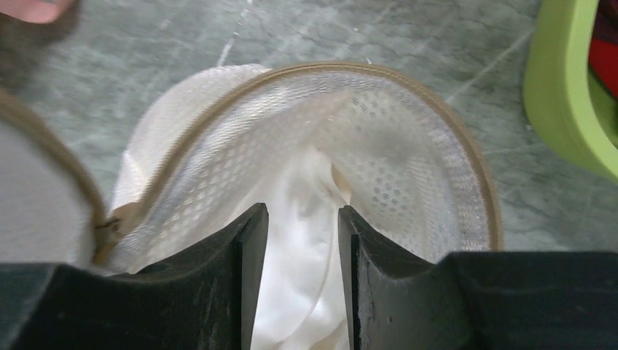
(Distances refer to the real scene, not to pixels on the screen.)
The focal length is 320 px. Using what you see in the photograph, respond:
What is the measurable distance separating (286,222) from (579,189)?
200 mm

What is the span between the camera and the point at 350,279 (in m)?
0.099

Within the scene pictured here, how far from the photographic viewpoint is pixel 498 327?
30mm

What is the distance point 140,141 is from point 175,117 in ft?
0.102

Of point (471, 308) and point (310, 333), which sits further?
point (310, 333)

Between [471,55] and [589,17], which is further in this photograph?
[471,55]

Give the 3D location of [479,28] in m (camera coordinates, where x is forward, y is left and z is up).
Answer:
(0.212, -0.112, 0.098)

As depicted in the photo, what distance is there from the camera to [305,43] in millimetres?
219

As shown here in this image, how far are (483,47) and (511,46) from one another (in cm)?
1.8

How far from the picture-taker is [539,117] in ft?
0.594

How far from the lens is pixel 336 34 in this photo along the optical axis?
0.714 ft

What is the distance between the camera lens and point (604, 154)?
0.135 m

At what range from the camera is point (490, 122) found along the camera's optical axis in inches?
8.43

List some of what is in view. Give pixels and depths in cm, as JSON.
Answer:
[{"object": "green basket", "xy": [568, 95], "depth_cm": 13.5}]

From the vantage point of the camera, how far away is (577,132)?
0.450 ft

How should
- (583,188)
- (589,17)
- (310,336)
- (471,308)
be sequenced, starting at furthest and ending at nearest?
(583,188)
(310,336)
(589,17)
(471,308)

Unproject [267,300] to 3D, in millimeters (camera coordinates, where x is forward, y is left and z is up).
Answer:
(174, 26, -70)

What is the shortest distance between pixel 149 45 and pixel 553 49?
0.250 metres
